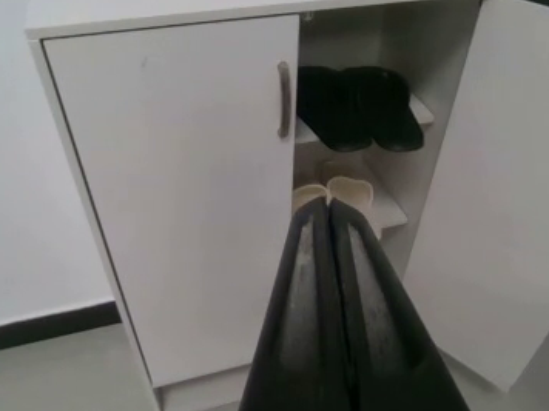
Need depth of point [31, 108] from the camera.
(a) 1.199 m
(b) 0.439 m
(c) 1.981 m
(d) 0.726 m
(d) 0.726 m
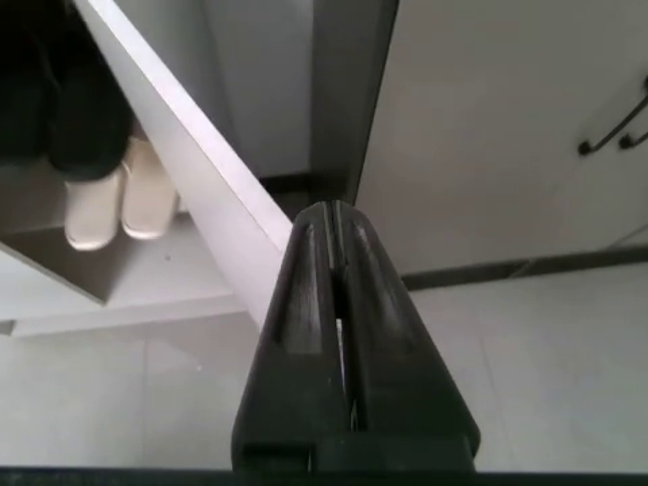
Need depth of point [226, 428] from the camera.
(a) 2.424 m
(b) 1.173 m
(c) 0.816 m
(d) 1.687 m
(c) 0.816 m
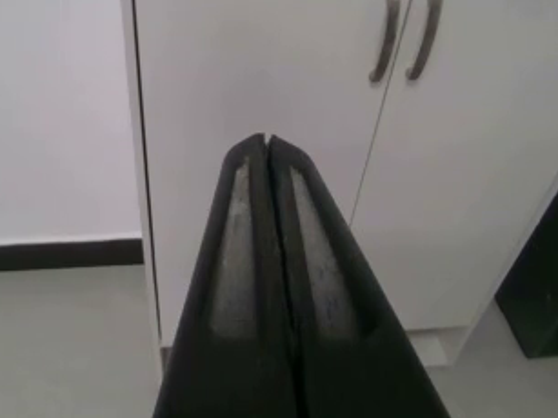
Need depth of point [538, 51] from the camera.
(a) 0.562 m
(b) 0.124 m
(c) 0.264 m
(a) 0.562 m
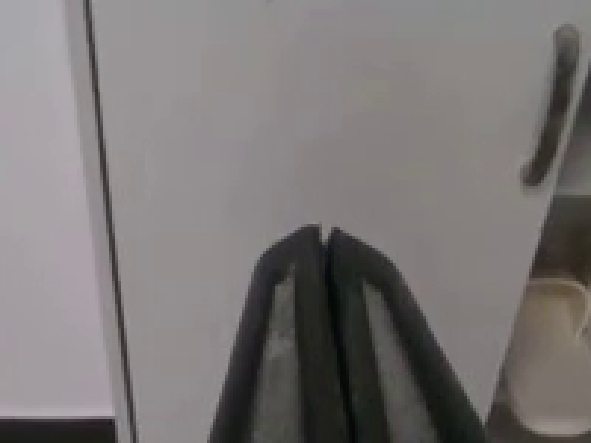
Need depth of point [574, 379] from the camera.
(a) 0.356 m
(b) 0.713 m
(b) 0.713 m
